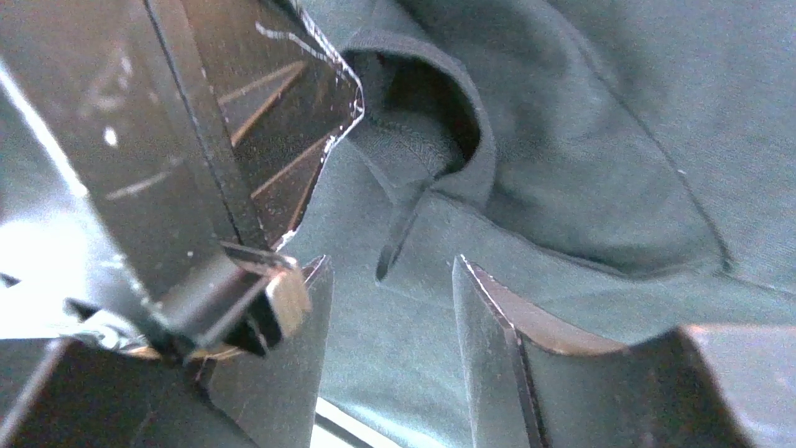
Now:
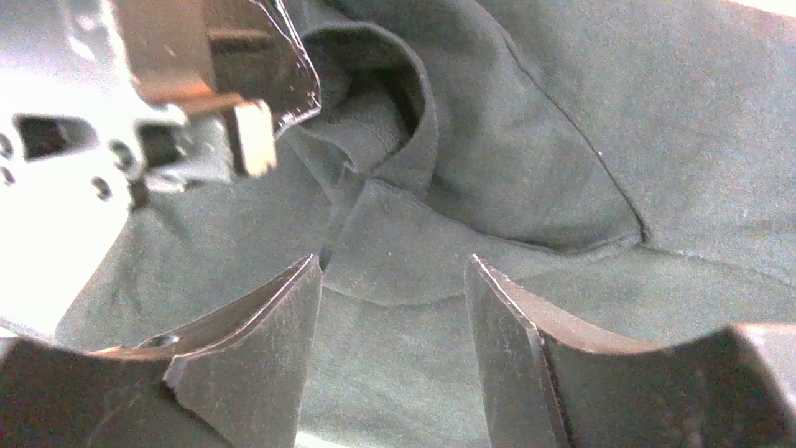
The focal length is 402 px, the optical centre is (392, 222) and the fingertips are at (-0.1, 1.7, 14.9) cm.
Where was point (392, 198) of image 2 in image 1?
[450, 211]
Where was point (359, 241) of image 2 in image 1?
[417, 250]
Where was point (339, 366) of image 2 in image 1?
[398, 354]
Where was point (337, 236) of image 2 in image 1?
[395, 244]
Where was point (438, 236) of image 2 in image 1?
[497, 249]
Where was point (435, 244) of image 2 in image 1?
[494, 256]
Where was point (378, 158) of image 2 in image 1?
[436, 171]
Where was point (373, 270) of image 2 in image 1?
[430, 278]
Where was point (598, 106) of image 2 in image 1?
[684, 119]
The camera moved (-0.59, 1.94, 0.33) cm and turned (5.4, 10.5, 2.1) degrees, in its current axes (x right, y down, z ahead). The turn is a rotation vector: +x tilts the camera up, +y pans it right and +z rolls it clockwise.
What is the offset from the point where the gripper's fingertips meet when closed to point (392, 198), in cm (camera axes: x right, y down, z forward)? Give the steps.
In image 1: (450, 211)
Lens distortion: small
Corrected for the turn = (450, 211) rotated by (-5.4, -10.5, -2.1) degrees = (376, 248)
Disparity in y = 248 - 198 = 50 px
Pixels from centre = 248 - 222 = 26 px
Depth = (focal length * move down - pixels from centre * move ahead) / disparity = (402 * 1.94 - 26 * 0.33) / 50 = (779.88 - 8.58) / 50 = 771.3 / 50 = 15.4 cm
Right of the camera = (x - centre x) * depth / focal length = (392 - 392) * 15.4 / 402 = 0.0 cm
Down from the camera = (y - centre y) * depth / focal length = (198 - 222) * 15.4 / 402 = -0.9 cm
Offset = (right, down, depth) - fingertips = (0.0, -0.9, 15.4) - (-0.1, 1.7, 14.9) = (0.1, -2.6, 0.5) cm
Would closing now pinch that exact spot? no
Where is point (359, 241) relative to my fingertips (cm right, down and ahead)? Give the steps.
In image 1: (417, 250)
Lens distortion: small
Corrected for the turn = (417, 250) rotated by (-5.4, -10.5, -2.1) degrees = (345, 289)
Disparity in y = 289 - 241 = 48 px
Pixels from centre = 289 - 222 = 67 px
Depth = (focal length * move down - pixels from centre * move ahead) / disparity = (402 * 1.94 - 67 * 0.33) / 48 = (779.88 - 22.11) / 48 = 757.77 / 48 = 15.8 cm
Right of the camera = (x - centre x) * depth / focal length = (359 - 392) * 15.8 / 402 = -1.3 cm
Down from the camera = (y - centre y) * depth / focal length = (241 - 222) * 15.8 / 402 = 0.7 cm
Offset = (right, down, depth) - fingertips = (-1.3, 0.7, 15.8) - (-0.1, 1.7, 14.9) = (-1.2, -1.0, 0.9) cm
Would closing now pinch that exact spot? maybe
